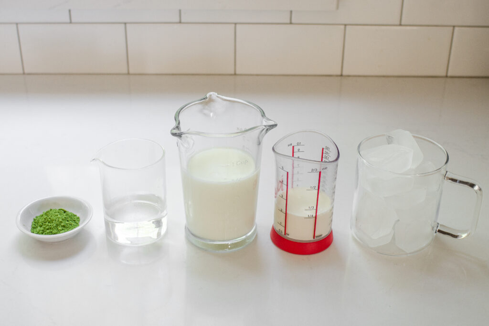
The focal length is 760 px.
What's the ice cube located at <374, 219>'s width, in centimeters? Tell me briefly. 3.8 cm wide.
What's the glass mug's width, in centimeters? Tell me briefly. 12.0 cm wide.
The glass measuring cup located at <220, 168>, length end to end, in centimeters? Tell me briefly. Around 13.9 cm, longest side.
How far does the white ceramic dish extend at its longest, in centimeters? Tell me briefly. It's about 7.5 cm long.
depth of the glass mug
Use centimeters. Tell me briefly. Around 67.8 cm.
